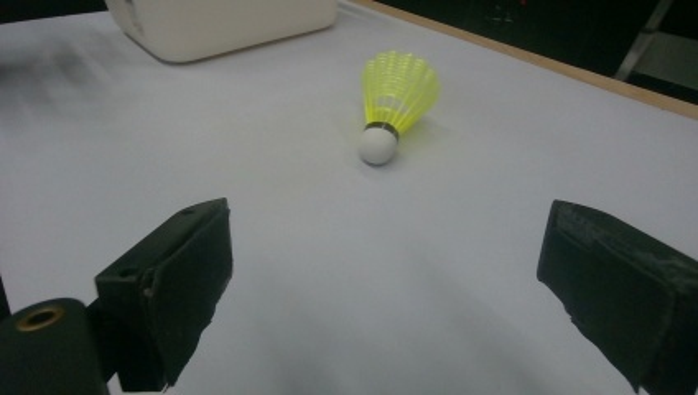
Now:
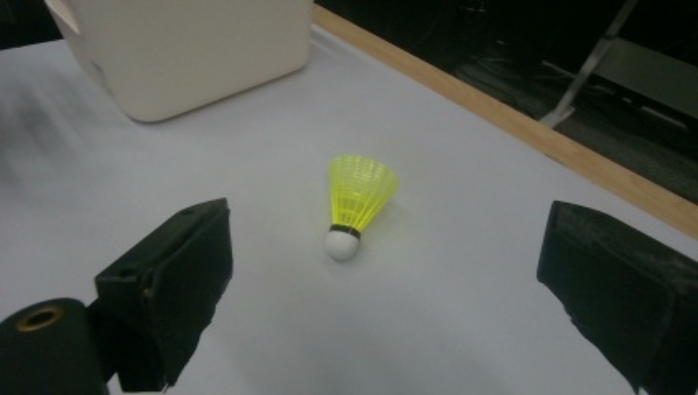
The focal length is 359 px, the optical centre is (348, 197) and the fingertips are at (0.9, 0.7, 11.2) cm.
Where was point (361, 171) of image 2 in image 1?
[397, 68]
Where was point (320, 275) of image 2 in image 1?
[351, 179]
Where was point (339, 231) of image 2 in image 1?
[376, 127]
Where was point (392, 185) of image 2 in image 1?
[433, 84]
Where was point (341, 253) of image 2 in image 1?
[376, 152]
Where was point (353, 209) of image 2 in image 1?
[389, 107]
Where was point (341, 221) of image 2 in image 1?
[377, 119]
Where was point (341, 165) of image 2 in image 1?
[375, 65]
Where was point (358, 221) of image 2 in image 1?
[395, 119]
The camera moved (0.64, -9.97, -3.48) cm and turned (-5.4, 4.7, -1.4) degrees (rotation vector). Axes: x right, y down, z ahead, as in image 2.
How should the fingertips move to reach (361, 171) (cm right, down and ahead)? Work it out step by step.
In image 1: (397, 68)
Lens distortion: small
Without the rotation = (397, 68) rotated by (5.4, -4.7, 1.4) degrees = (372, 31)
Parallax in y = 31 - 171 = -140 px
Pixels from centre = 31 - 197 = -166 px
Depth = (focal length * move down - pixels from centre * move ahead) / parallax = (359 * (-9.97) - (-166) * (-3.48)) / (-140) = (-3579.23 - 577.68) / (-140) = -4156.91 / (-140) = 29.7 cm
Right of the camera = (x - centre x) * depth / focal length = (361 - 348) * 29.7 / 359 = 1.1 cm
Down from the camera = (y - centre y) * depth / focal length = (171 - 197) * 29.7 / 359 = -2.2 cm
Offset = (right, down, depth) - fingertips = (1.1, -2.2, 29.7) - (0.9, 0.7, 11.2) = (0.2, -2.9, 18.5) cm
Between the fingers? no
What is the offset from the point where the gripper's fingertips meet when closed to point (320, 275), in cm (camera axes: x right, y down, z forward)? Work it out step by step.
In image 1: (351, 179)
Lens distortion: small
Without the rotation = (351, 179) rotated by (5.4, -4.7, 1.4) degrees = (322, 144)
Parallax in y = 144 - 275 = -131 px
Pixels from centre = 144 - 197 = -53 px
Depth = (focal length * move down - pixels from centre * move ahead) / parallax = (359 * (-9.97) - (-53) * (-3.48)) / (-131) = (-3579.23 - 184.44) / (-131) = -3763.67 / (-131) = 28.7 cm
Right of the camera = (x - centre x) * depth / focal length = (320 - 348) * 28.7 / 359 = -2.2 cm
Down from the camera = (y - centre y) * depth / focal length = (275 - 197) * 28.7 / 359 = 6.2 cm
Offset = (right, down, depth) - fingertips = (-2.2, 6.2, 28.7) - (0.9, 0.7, 11.2) = (-3.1, 5.5, 17.5) cm
Between the fingers? no
